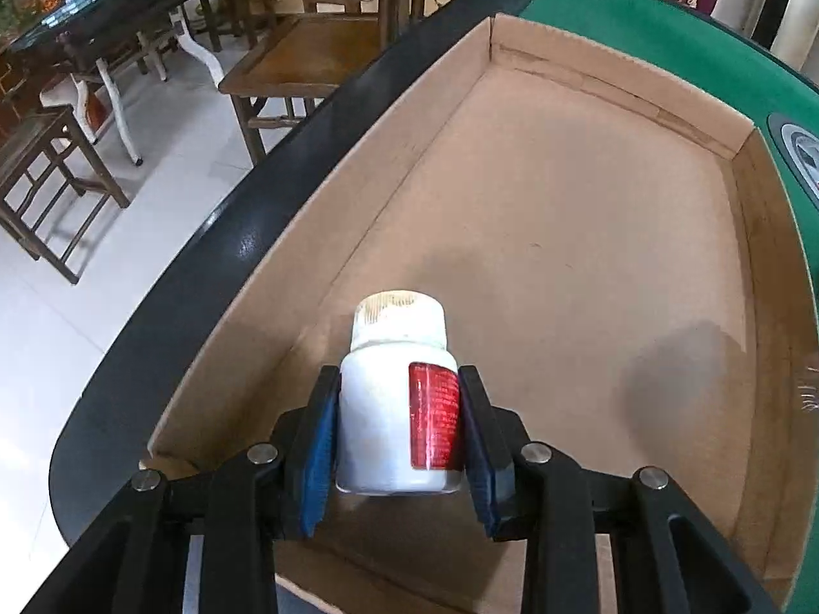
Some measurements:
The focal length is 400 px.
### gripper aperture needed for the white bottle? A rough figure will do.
3 cm, roughly.

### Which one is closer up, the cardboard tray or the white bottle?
Going with the white bottle.

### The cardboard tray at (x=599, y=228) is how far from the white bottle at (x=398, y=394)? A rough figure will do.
About 13 cm.

